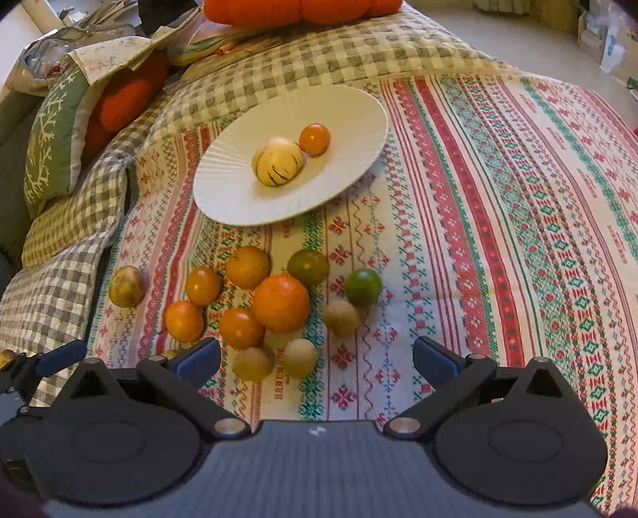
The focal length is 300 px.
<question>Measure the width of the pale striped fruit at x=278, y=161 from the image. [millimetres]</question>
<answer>53 mm</answer>
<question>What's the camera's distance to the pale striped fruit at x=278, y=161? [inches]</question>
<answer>10.8 in</answer>
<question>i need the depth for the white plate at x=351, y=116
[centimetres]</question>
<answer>28.3 cm</answer>
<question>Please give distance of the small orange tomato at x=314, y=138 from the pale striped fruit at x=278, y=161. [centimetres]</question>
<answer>4.8 cm</answer>
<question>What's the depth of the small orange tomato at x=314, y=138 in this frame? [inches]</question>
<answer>11.3 in</answer>
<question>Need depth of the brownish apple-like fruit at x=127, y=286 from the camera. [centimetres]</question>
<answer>28.6 cm</answer>
